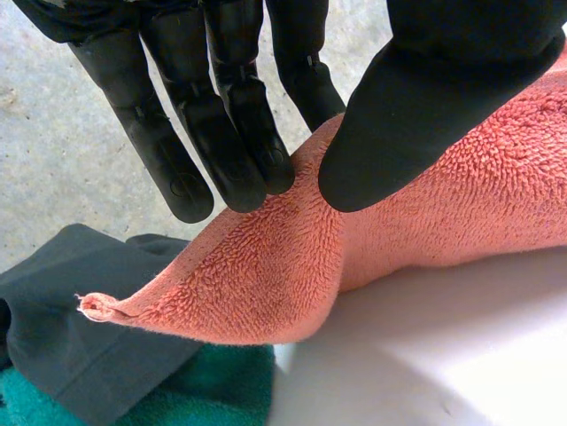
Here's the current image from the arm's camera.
Point (520, 318) sits 18.4 cm from the camera.
How much farther point (3, 243) is than point (292, 357) from the camera: 25.5 cm.
Along the camera's viewing axis, point (493, 395) is 16.2 cm out.
